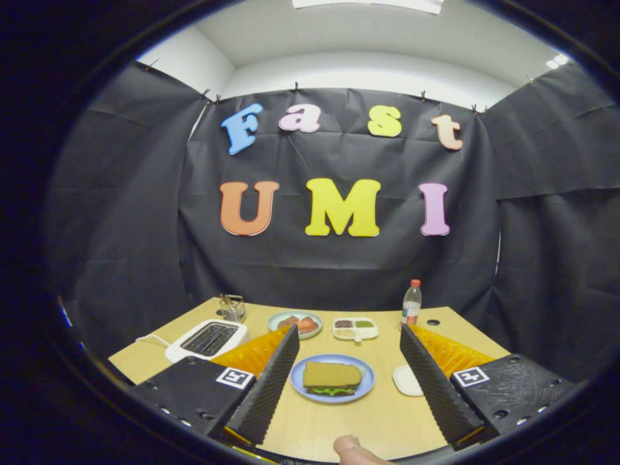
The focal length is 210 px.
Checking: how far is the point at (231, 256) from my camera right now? 1.040 m.
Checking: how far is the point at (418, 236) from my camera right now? 0.930 m.
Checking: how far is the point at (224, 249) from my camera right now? 1.043 m.
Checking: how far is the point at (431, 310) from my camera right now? 0.753 m.
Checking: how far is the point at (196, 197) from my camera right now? 1.059 m.
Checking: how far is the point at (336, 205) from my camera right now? 1.010 m.
